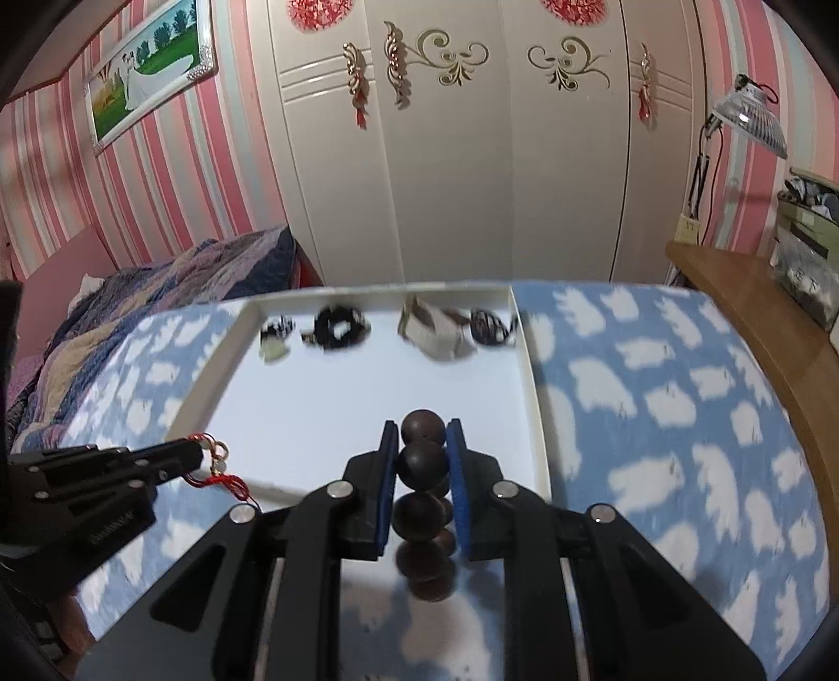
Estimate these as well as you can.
Centring the white tray at (x=292, y=419) horizontally in the photo means moving it to the right.
the location of the white tray at (x=292, y=419) relative to the black scrunchie at (x=321, y=337), in camera left/right, up/down, forward/back: 0.4 in left, 3.1 in down and 2.5 in back
